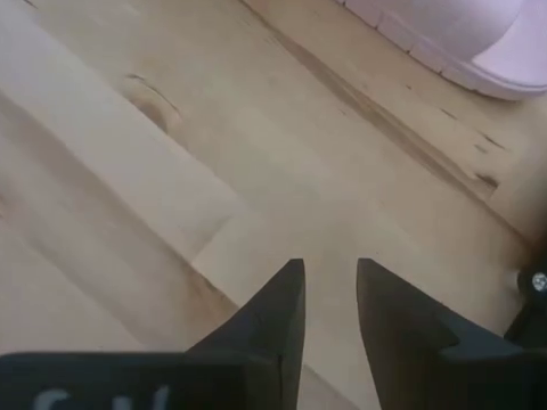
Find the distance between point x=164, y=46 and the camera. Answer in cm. Approx. 22.4 cm.
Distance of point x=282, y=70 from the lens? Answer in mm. Approx. 224 mm.
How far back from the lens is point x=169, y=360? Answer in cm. Approx. 3.4 cm.
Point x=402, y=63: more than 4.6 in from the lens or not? Yes.
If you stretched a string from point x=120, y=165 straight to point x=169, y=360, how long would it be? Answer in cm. Approx. 19.8 cm.
